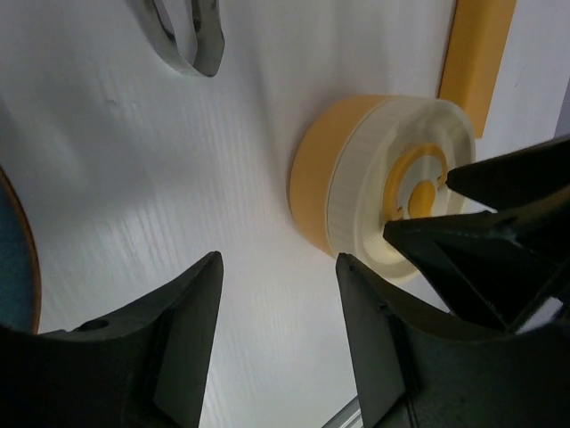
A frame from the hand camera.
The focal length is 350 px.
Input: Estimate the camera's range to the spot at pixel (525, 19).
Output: 35.6 cm
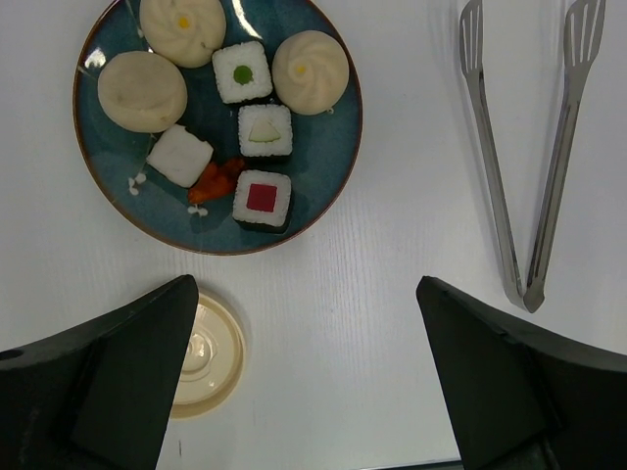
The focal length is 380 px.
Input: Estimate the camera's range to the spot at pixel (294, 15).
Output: 29.0 cm
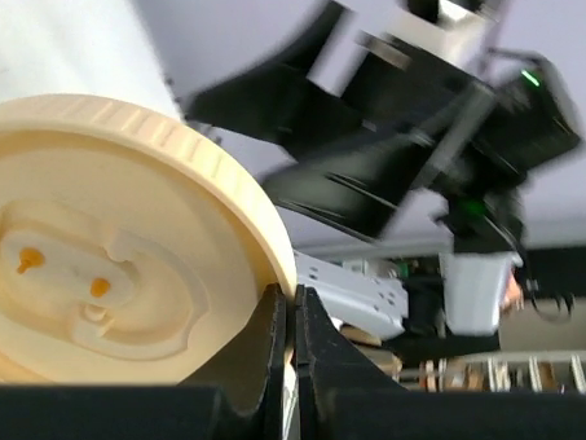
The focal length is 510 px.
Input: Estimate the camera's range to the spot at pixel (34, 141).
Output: 12.6 cm
